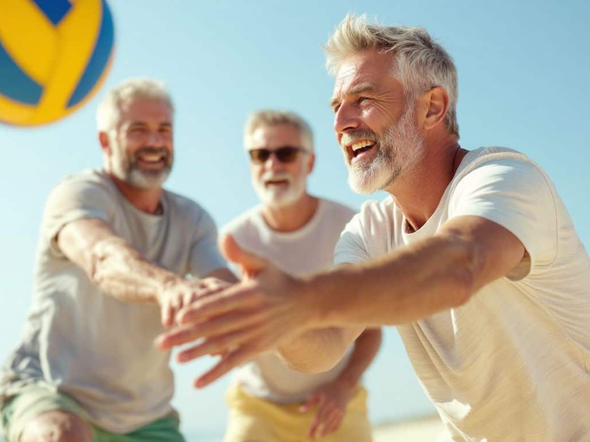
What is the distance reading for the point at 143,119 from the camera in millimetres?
4839

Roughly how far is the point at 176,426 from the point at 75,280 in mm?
994

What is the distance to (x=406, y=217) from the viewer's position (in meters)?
3.03

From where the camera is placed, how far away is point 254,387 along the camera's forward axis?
5375 mm

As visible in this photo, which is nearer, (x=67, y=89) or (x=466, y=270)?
(x=466, y=270)

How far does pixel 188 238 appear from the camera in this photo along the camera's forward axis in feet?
15.3

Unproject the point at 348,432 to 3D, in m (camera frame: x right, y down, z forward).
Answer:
(0.33, 1.32, 5.08)

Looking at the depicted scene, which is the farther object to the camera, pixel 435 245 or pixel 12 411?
pixel 12 411

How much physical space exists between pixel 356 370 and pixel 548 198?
9.28 feet

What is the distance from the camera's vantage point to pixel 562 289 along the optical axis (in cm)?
271

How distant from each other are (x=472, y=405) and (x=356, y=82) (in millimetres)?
1250

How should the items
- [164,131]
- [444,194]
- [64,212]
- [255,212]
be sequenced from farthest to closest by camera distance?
[255,212], [164,131], [64,212], [444,194]

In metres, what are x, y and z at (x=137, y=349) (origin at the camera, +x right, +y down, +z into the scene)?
(-0.84, 0.69, 4.39)

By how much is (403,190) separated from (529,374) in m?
0.78

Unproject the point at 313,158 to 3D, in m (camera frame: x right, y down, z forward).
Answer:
(0.14, -0.47, 6.17)

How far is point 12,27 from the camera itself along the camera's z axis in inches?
168

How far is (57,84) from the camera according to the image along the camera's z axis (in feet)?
14.5

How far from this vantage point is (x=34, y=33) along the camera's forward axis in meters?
4.30

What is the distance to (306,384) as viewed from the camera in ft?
17.2

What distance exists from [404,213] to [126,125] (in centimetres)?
236

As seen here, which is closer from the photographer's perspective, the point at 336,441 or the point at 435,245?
the point at 435,245

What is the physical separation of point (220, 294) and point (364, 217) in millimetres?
1550

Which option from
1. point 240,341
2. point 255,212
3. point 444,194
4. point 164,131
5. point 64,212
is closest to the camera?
point 240,341
